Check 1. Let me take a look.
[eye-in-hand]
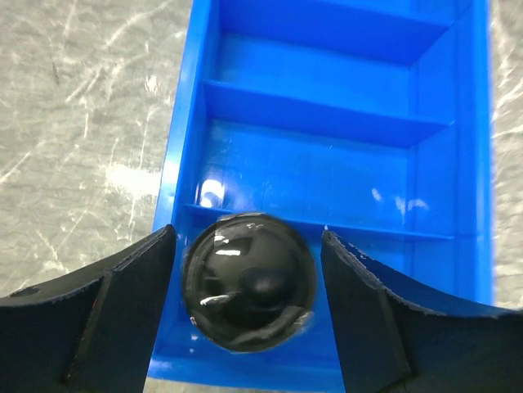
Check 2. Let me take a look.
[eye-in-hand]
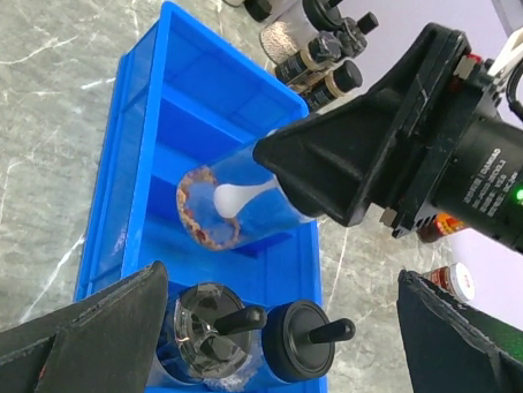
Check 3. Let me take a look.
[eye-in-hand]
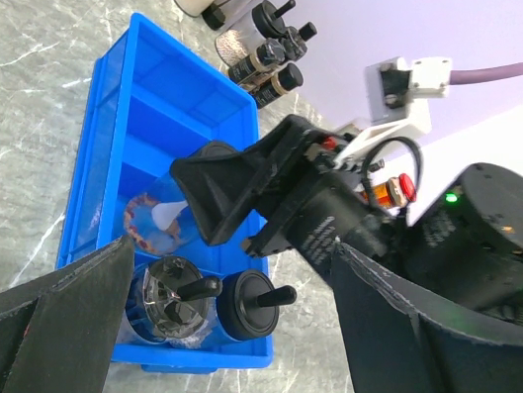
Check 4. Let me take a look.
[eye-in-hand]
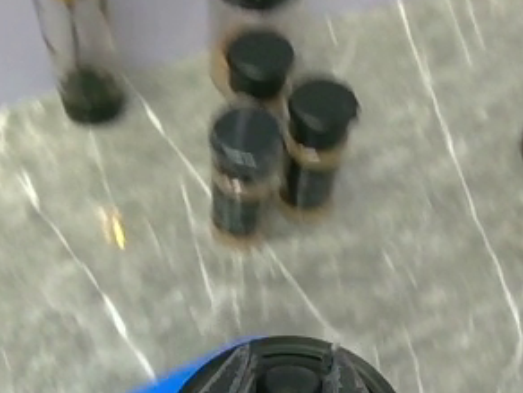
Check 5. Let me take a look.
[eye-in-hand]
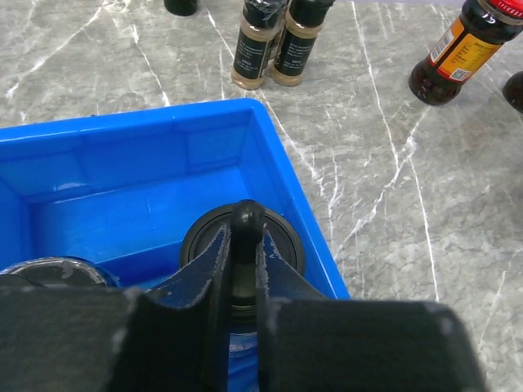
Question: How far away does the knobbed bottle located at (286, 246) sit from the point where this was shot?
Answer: 161 mm

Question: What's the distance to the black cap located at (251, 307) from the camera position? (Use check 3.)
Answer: 340 mm

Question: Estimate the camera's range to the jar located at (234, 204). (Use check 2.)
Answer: 288 mm

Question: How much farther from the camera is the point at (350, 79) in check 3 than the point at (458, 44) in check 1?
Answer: 628 mm

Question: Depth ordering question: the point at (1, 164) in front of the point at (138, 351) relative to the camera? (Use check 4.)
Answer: nope

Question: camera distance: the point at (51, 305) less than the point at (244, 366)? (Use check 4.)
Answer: nope

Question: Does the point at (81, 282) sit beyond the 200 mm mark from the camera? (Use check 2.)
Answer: yep

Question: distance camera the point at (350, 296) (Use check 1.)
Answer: 102 mm

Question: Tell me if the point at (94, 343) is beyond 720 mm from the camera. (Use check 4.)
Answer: nope

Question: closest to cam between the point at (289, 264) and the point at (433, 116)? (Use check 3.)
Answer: the point at (289, 264)

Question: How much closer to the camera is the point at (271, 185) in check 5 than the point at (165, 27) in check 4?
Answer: 291 mm

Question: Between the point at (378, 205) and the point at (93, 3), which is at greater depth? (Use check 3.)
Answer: the point at (93, 3)

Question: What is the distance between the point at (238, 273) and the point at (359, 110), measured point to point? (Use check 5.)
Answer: 312 mm

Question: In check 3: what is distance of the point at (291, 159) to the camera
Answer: 226 mm

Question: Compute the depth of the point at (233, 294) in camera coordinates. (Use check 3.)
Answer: 335 mm

